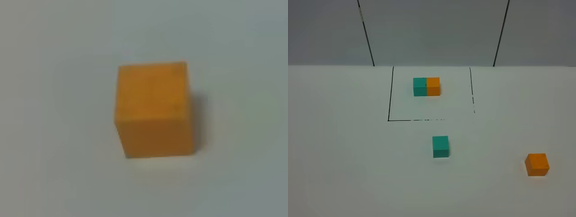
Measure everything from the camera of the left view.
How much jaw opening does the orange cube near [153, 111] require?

41 millimeters.

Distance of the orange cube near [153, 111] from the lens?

377 millimeters.

